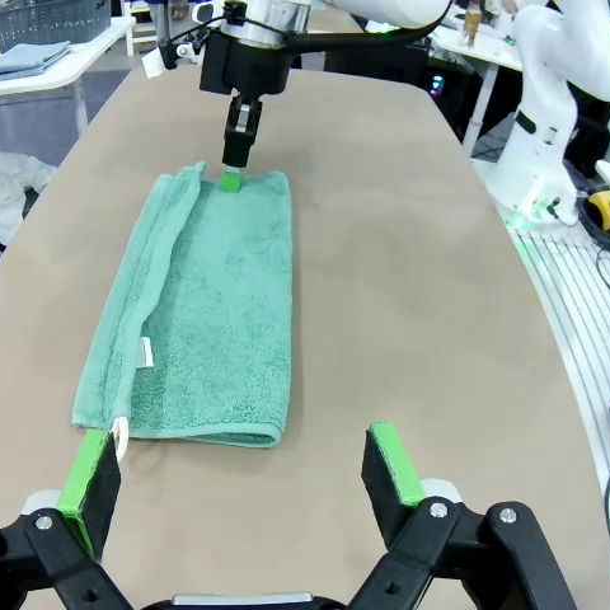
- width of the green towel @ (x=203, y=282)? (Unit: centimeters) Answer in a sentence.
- The green towel @ (x=203, y=282) is approximately 16.9 cm in width.
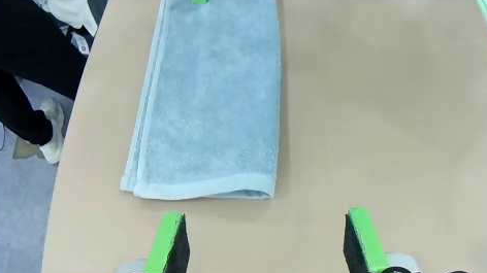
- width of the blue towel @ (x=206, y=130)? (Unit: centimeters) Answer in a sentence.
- The blue towel @ (x=206, y=130) is approximately 17.6 cm in width.
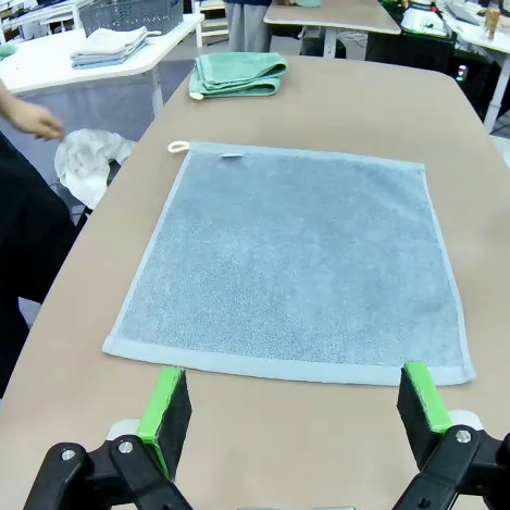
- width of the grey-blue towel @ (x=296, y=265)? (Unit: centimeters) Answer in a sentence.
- The grey-blue towel @ (x=296, y=265) is approximately 34.3 cm in width.
